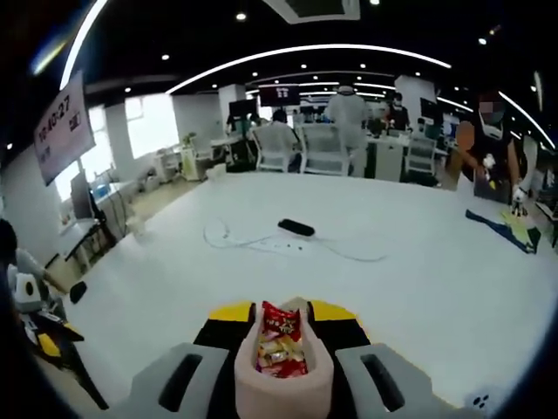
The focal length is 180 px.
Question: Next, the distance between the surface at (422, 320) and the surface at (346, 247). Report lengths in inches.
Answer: 10.7 in.

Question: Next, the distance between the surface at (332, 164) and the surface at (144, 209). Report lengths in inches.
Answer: 130.2 in.

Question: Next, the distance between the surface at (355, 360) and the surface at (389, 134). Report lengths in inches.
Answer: 138.0 in.

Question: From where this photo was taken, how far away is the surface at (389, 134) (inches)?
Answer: 103.4 in.

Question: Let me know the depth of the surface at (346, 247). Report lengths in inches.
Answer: 17.9 in.

